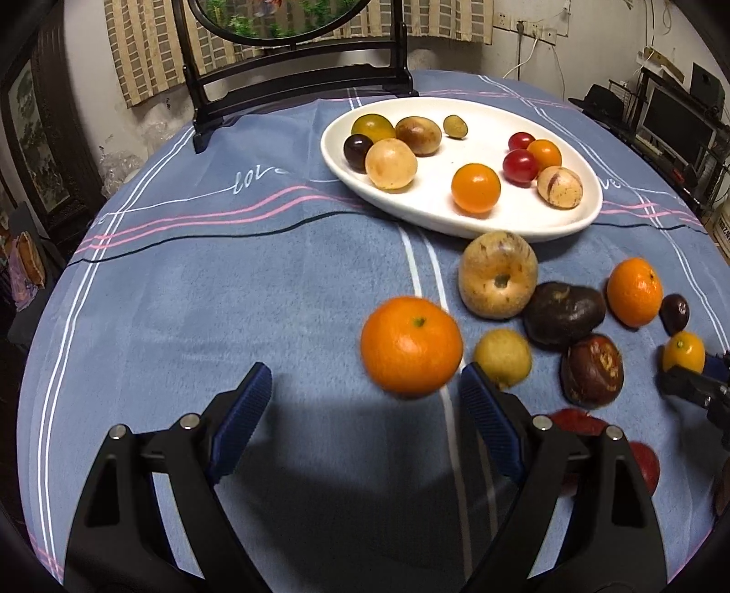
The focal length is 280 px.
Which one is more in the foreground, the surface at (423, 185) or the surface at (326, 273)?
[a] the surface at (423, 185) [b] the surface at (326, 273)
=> b
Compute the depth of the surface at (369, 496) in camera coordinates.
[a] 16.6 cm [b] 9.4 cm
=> b
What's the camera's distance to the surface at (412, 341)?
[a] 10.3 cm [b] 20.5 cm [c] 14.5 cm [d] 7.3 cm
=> a
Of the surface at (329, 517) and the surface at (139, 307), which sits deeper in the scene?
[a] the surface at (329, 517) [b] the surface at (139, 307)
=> b
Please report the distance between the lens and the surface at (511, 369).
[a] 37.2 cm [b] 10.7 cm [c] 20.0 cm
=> b
